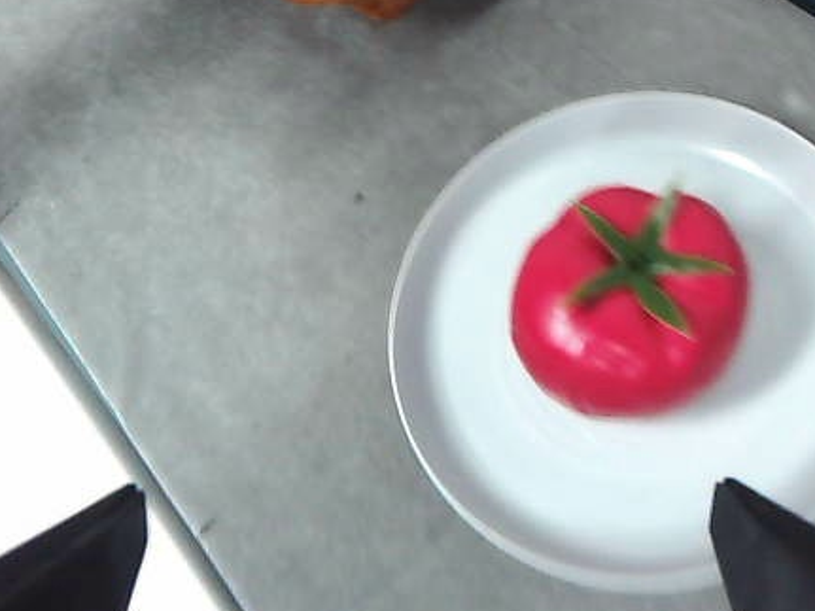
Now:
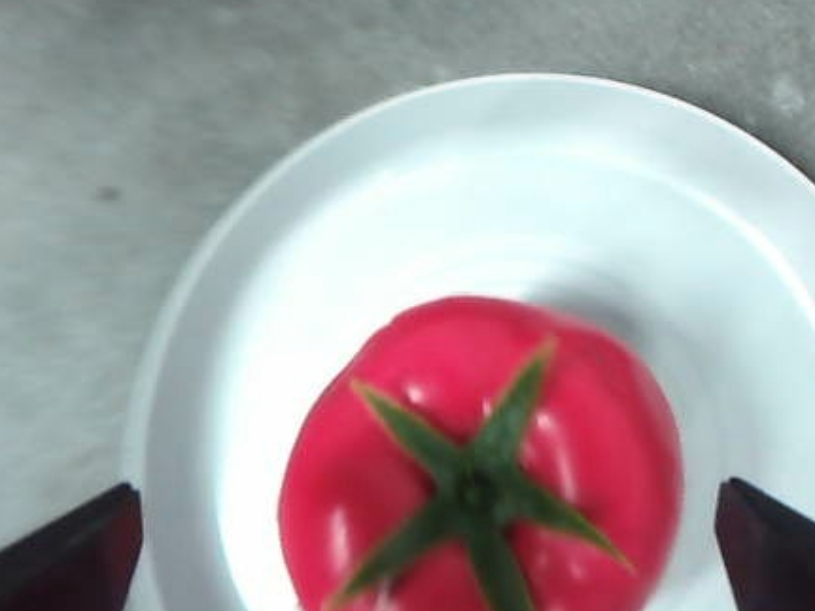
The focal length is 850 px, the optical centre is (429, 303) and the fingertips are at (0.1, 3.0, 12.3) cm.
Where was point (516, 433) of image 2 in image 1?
[662, 234]
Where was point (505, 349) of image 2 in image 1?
[650, 201]
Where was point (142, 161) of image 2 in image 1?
[379, 176]
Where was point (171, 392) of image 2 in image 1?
[409, 297]
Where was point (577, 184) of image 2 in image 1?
[662, 159]
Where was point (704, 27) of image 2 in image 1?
[740, 67]
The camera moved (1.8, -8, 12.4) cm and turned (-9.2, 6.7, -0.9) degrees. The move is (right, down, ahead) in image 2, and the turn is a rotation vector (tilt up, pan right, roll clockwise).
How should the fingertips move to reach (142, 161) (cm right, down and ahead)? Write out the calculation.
In image 1: (379, 176)
Lens distortion: small
Without the rotation = (379, 176) rotated by (9.2, -6.7, 0.9) degrees = (277, 27)
Shift in x = 277 - 142 = 135 px
Pixels from centre = 277 - 429 = -152 px
Depth = (focal length * move right - pixels from centre * move ahead) / shift = (850 * 1.8 - (-152) * 12.4) / 135 = (1530 - (-1884.8)) / 135 = 3414.8 / 135 = 25.3 cm
Right of the camera = (x - centre x) * depth / focal length = (142 - 429) * 25.3 / 850 = -8.5 cm
Down from the camera = (y - centre y) * depth / focal length = (161 - 303) * 25.3 / 850 = -4.2 cm
From the fingertips = (right, down, depth) - fingertips = (-8.5, -4.2, 25.3) - (0.1, 3.0, 12.3) = (-8.6, -7.2, 13.0) cm
Between the fingers? no
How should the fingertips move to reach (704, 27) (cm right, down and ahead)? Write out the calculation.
In image 1: (740, 67)
Lens distortion: small
Without the rotation = (740, 67) rotated by (9.2, -6.7, 0.9) degrees = (651, -72)
Shift in y = -72 - 27 = -99 px
Pixels from centre = -72 - 303 = -375 px
Depth = (focal length * move down - pixels from centre * move ahead) / shift = (850 * (-8) - (-375) * 12.4) / (-99) = (-6800 - (-4650)) / (-99) = -2150 / (-99) = 21.7 cm
Right of the camera = (x - centre x) * depth / focal length = (704 - 429) * 21.7 / 850 = 7.0 cm
Down from the camera = (y - centre y) * depth / focal length = (27 - 303) * 21.7 / 850 = -7.0 cm
From the fingertips = (right, down, depth) - fingertips = (7.0, -7.0, 21.7) - (0.1, 3.0, 12.3) = (6.9, -10.0, 9.4) cm
Between the fingers? no
